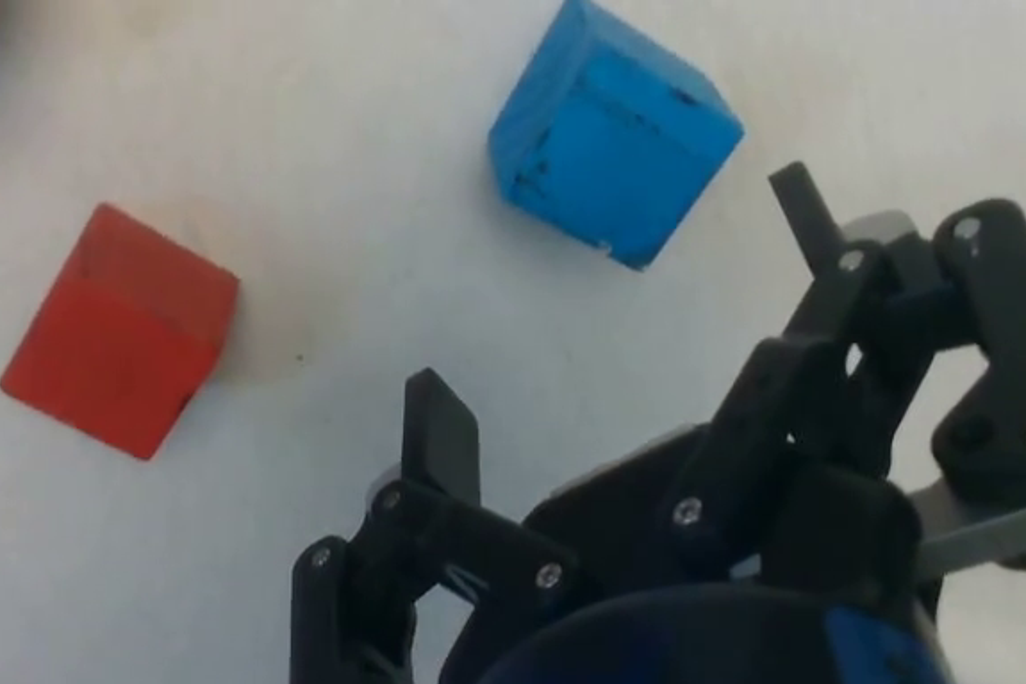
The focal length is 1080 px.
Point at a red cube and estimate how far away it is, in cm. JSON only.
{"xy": [125, 338], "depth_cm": 31.6}
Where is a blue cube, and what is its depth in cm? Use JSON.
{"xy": [612, 133], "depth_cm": 29.2}
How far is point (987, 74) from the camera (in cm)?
34.1
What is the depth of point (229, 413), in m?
0.392
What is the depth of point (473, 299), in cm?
37.2
